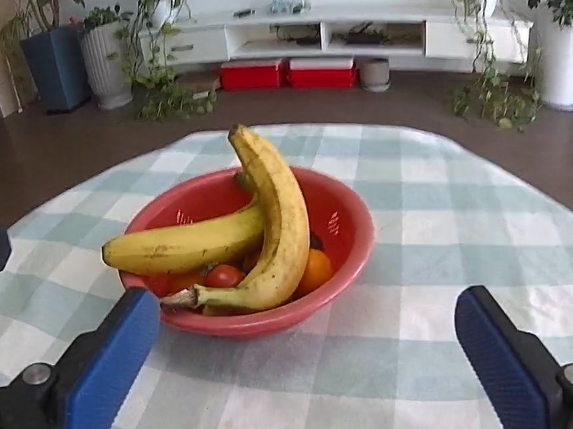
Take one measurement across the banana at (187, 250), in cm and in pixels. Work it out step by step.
True span ~ 3.2 cm
Edges: (180, 225), (192, 269)
Span in the image = sqrt((192 - 180)**2 + (269 - 225)**2) = 46 px
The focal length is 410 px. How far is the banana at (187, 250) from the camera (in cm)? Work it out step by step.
Depth = focal length * true span / span in the image = 410 * 3.2 / 46 = 28.5 cm
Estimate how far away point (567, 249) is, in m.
0.32
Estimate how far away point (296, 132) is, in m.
0.57
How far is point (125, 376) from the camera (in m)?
0.08
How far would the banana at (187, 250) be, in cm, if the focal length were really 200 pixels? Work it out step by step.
Depth = focal length * true span / span in the image = 200 * 3.2 / 46 = 13.9 cm
